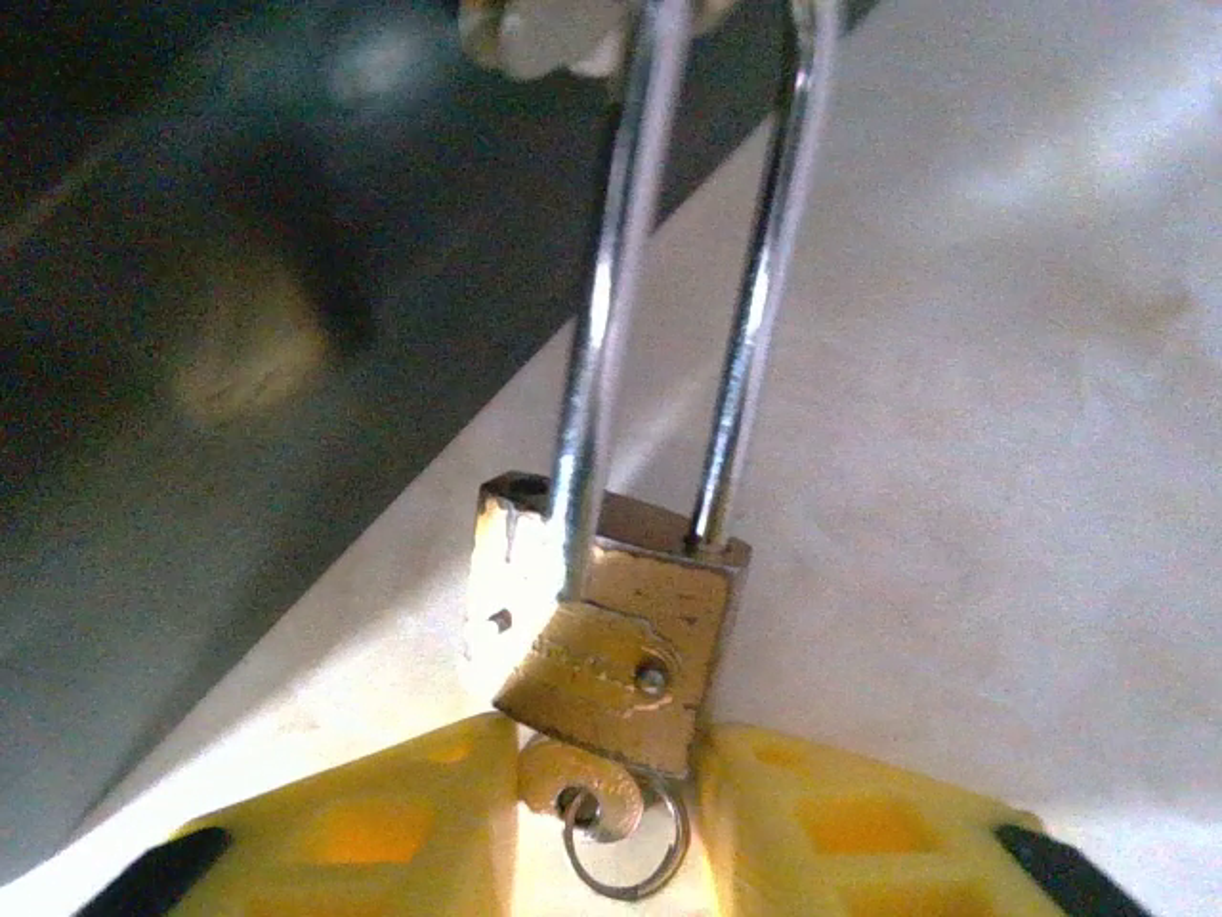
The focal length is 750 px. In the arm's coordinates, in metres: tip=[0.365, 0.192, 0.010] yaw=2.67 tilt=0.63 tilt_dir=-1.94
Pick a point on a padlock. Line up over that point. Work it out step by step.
Padlock: at (621, 640)
Spot straight below the gripper: (616, 750)
Offset right in the image ≈ 0.002 m
Offset up in the image ≈ 0.014 m
Image right, in the arm's axes = (cos(yaw), sin(yaw)) = (cos(2.67), sin(2.67)) = (-0.891, 0.454)
Image up, in the arm's axes = (-sin(yaw), cos(yaw)) = (-0.454, -0.891)
Move = offset right * image right + offset up * image up = 0.002 * (-0.891, 0.454) + 0.014 * (-0.454, -0.891) = (-0.008, -0.012) m
Goal = tip + move = (0.365, 0.192) + (-0.008, -0.012) = (0.357, 0.180) m
Length of the move = sqrt((-0.008)^2 + (-0.012)^2) = 0.014 m
Lined up before the move (within 0.02 m)? 0.014 < 0.02, so yes
